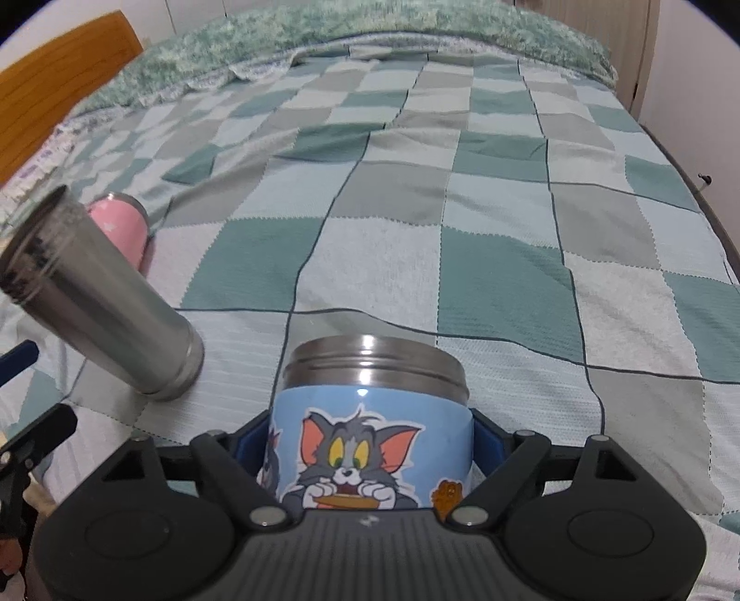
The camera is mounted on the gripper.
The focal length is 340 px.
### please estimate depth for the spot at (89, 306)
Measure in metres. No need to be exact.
0.12 m.

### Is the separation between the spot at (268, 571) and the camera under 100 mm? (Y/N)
Y.

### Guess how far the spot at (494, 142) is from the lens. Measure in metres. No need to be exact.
0.32 m.

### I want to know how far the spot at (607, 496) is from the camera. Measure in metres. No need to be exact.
0.05 m.

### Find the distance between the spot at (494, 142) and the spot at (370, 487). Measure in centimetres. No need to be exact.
37 cm.

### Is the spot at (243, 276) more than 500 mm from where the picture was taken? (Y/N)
N.

